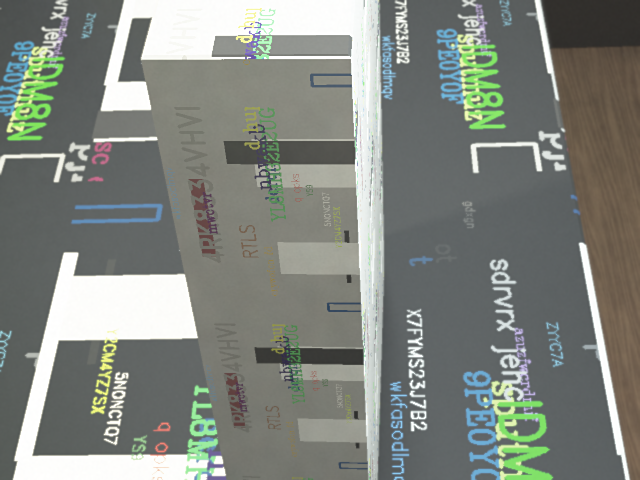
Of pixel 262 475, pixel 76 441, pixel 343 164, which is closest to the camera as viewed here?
pixel 343 164

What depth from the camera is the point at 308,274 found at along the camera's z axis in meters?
0.339

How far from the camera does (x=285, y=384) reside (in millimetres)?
379

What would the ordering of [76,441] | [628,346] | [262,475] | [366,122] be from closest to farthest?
1. [366,122]
2. [262,475]
3. [76,441]
4. [628,346]

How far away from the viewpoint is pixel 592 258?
5.378 feet

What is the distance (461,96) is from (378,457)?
10.40 inches

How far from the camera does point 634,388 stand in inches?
58.34

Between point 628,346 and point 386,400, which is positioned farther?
point 628,346

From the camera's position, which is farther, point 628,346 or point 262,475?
point 628,346

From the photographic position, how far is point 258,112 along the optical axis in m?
0.296

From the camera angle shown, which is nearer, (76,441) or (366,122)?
(366,122)

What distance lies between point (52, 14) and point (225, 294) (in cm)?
50.2

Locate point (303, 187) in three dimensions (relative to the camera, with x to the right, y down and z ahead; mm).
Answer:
(-4, -14, 314)

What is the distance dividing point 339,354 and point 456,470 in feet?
0.609

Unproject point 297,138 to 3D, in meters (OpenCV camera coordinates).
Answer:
(-0.006, -0.026, 0.301)

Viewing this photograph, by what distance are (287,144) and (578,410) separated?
0.296m

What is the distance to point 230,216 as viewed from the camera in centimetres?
32.4

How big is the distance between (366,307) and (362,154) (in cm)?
6.2

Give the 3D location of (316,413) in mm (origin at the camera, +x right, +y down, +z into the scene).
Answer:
(-1, 58, 389)

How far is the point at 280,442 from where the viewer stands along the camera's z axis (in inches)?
15.87

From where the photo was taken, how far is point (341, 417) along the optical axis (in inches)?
15.36

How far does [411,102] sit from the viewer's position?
710 millimetres
